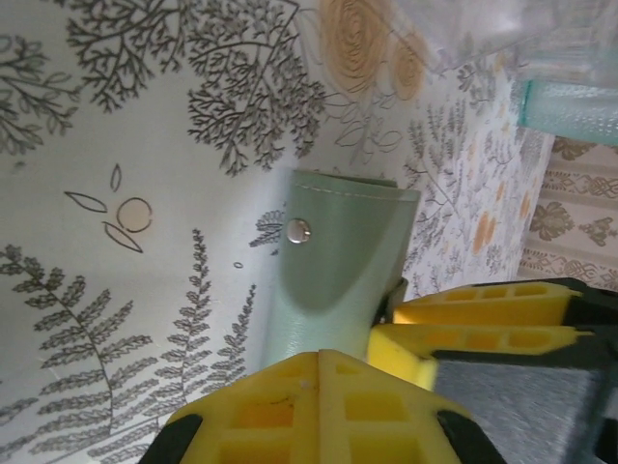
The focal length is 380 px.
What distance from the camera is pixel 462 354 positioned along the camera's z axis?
10.0cm

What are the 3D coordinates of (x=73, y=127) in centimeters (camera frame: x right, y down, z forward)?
(-4.1, -1.8, 6.4)

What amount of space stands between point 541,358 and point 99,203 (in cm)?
10.3

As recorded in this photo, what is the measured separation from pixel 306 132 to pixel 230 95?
0.100ft

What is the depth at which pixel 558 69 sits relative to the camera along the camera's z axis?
245mm

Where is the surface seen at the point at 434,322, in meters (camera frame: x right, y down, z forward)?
(0.045, 0.033, 0.140)

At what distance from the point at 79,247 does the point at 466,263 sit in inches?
12.01

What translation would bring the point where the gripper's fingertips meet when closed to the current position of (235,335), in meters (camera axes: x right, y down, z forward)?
(-0.024, -0.004, 0.016)

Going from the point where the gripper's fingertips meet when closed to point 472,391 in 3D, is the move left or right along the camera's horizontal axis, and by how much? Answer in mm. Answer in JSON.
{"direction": "right", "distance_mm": 39}

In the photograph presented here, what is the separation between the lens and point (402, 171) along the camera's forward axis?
0.17 m

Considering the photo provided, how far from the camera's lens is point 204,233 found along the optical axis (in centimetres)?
9.2

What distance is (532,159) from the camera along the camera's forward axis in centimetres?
47.0

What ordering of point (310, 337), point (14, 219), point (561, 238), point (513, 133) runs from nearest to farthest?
point (14, 219) < point (310, 337) < point (513, 133) < point (561, 238)

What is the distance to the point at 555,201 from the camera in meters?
0.64

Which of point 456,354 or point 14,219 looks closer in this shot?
point 14,219

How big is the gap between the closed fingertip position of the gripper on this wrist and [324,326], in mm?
21

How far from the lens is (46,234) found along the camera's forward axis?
6.5cm

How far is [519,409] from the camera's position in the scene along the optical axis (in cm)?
8.9

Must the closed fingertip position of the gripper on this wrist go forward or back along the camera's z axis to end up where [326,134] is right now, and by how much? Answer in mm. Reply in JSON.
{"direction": "forward", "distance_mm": 27}

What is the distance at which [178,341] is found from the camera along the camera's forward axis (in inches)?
3.67

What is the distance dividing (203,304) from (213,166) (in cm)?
3.5

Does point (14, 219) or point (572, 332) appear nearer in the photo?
point (14, 219)

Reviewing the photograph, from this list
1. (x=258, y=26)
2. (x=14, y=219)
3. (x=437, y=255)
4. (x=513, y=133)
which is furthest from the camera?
(x=513, y=133)

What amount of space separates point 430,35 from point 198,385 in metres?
0.16

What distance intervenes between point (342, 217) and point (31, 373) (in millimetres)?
76

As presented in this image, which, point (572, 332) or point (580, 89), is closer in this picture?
point (572, 332)

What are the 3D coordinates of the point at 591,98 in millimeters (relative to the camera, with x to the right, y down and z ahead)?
(220, -106, 293)
